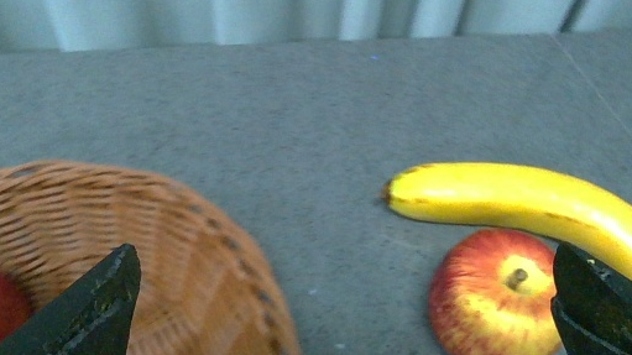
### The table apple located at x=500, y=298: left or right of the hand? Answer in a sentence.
To line up with the table apple located at x=500, y=298, the gripper must shift right.

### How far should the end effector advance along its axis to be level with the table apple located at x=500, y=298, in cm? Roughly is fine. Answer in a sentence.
The approach depth from the fingertips to the table apple located at x=500, y=298 is about 9 centimetres.

